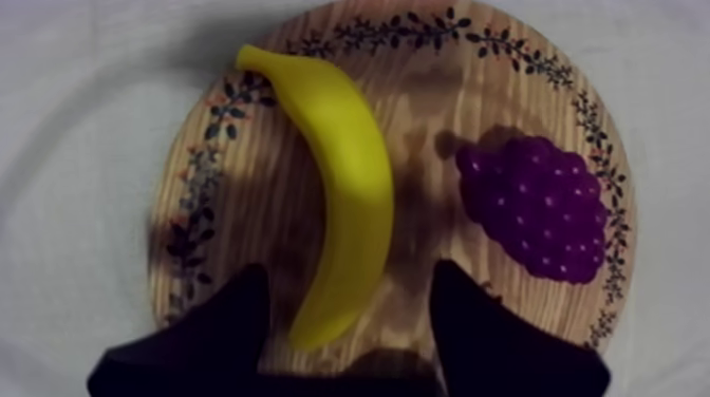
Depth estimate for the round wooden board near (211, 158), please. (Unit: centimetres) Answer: roughly 18.4 cm
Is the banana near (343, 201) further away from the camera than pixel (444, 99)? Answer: nope
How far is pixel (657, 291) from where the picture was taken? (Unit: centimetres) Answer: roughly 27.3 cm
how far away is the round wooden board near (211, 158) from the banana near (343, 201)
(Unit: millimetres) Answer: roughly 68 mm
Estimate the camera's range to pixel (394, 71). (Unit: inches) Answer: roughly 8.1 in
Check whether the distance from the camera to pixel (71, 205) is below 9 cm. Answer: nope
